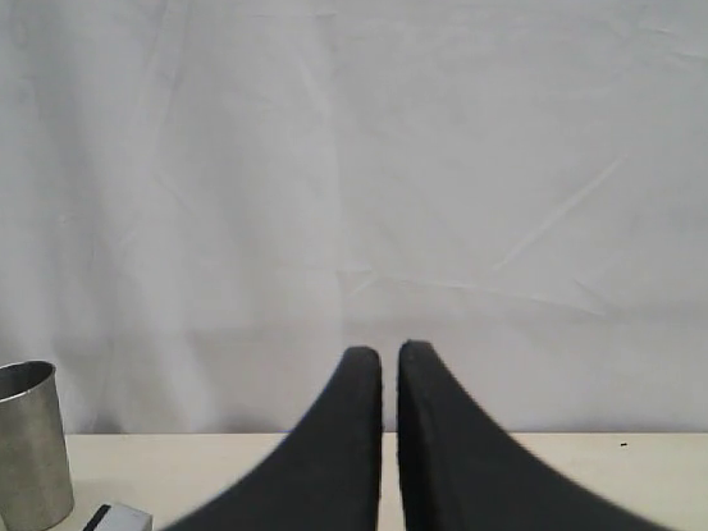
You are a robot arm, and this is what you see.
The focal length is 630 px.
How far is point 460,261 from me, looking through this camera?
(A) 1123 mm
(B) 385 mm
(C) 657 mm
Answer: C
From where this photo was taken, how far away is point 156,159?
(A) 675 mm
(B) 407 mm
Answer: A
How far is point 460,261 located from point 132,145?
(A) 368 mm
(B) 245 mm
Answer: A
